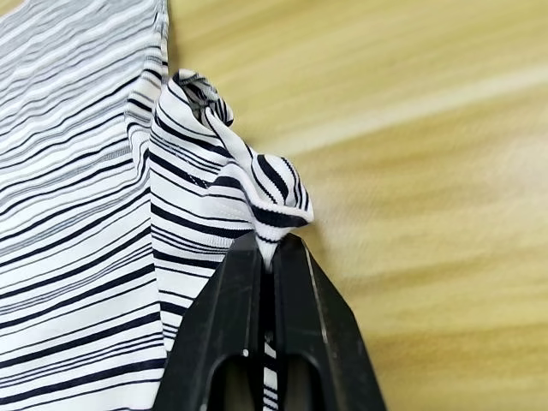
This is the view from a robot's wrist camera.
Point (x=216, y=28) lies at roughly 6.4 in from the camera.
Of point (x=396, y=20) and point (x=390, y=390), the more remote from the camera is point (x=396, y=20).
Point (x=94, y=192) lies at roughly 5.9 in from the camera.
